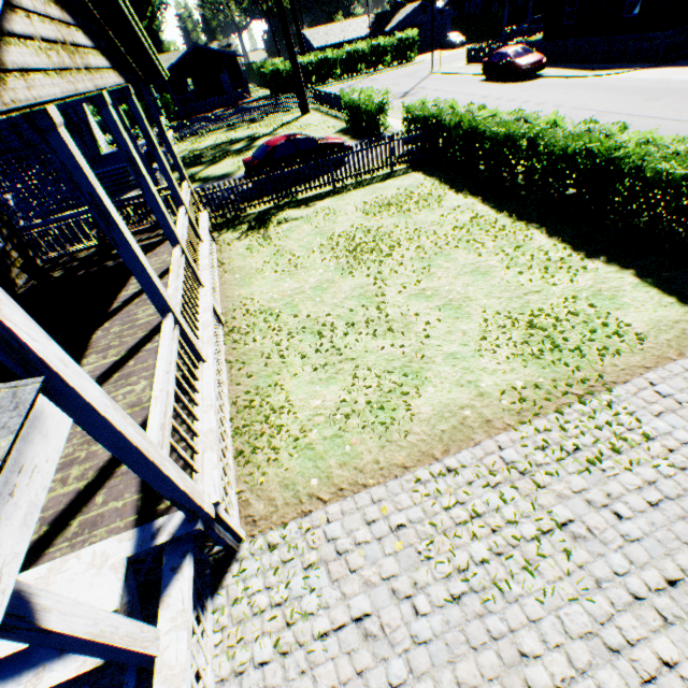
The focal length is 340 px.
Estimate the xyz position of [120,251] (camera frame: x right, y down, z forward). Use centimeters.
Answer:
(-269, -112, 414)

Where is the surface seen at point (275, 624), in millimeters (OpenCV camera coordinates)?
(-736, 3019, 3709)

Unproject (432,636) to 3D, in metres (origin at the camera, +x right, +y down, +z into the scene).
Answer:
(0.88, 2.90, 3.41)

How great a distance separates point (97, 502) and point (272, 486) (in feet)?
6.80

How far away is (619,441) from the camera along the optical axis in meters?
4.48

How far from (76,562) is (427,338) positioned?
576 centimetres

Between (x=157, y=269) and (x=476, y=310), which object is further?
(x=157, y=269)

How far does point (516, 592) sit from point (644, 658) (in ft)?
3.42

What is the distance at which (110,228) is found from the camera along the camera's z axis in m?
3.97

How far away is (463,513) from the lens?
418 centimetres

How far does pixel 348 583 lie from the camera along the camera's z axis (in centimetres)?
387

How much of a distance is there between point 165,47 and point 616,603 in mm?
84246

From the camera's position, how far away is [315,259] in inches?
381

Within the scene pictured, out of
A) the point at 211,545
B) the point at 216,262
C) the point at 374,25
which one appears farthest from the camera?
the point at 374,25

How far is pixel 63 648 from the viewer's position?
7.54ft

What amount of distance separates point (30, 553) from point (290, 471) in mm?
2949

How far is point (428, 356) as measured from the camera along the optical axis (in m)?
6.19

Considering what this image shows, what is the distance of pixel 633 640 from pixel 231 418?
18.1 feet

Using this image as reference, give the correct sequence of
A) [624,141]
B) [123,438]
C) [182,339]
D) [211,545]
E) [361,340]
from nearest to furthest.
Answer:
1. [123,438]
2. [211,545]
3. [182,339]
4. [361,340]
5. [624,141]

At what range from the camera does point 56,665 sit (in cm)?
303

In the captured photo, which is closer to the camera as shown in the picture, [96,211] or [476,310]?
[96,211]

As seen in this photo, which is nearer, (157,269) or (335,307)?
(335,307)

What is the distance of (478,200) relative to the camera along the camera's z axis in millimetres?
10609
